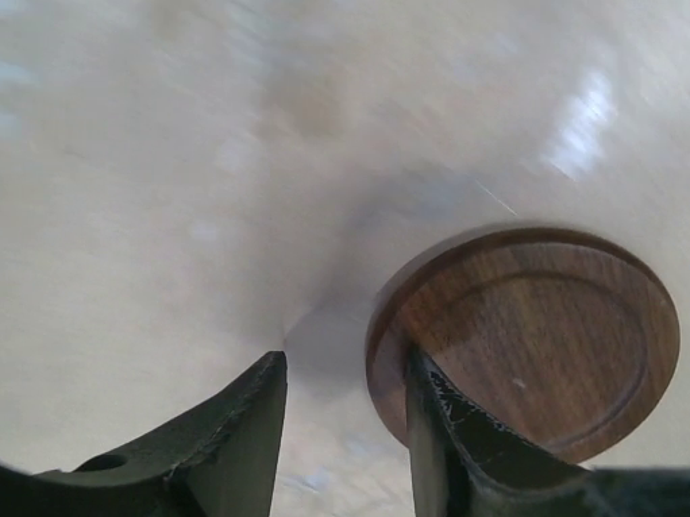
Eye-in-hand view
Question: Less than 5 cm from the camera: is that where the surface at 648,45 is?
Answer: No

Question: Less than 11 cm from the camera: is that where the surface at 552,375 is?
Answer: No

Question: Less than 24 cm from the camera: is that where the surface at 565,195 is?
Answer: Yes

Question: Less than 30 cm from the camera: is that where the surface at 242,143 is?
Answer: Yes

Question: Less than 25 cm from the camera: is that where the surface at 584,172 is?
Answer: Yes

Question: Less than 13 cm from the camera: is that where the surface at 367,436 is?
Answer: No

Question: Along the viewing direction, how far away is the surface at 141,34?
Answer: Around 11.7 cm

